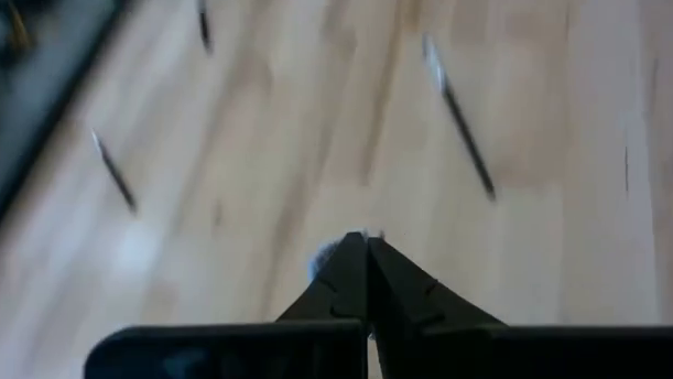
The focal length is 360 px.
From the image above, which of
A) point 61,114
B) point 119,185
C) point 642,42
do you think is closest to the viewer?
point 642,42

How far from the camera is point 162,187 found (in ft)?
1.13

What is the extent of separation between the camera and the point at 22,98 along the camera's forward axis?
0.43 m

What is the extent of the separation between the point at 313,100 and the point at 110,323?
0.861 ft

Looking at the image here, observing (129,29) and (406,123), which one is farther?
(129,29)

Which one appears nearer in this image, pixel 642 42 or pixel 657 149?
pixel 657 149

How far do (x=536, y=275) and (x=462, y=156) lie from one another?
0.313 ft

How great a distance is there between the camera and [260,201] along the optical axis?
30.4 cm

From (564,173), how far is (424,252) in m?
0.11

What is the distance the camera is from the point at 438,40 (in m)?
0.31

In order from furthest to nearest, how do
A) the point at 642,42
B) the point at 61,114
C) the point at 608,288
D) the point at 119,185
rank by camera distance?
the point at 61,114, the point at 119,185, the point at 642,42, the point at 608,288

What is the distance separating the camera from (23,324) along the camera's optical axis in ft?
1.08

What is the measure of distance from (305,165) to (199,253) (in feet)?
0.38

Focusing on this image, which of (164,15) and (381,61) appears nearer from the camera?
(381,61)

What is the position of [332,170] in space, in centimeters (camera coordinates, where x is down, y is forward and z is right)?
(-1.6, 29.4, -0.4)

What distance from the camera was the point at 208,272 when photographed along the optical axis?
293 mm

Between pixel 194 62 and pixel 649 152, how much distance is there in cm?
42.4

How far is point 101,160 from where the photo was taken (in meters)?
0.39

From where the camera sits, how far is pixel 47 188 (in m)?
0.40

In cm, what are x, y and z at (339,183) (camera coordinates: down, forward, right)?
(-0.5, 28.8, 0.3)

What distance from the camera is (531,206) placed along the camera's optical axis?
23.7 cm

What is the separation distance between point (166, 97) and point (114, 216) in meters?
0.14

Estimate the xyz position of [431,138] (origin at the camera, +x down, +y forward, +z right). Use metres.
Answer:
(-0.040, 0.279, 0.074)
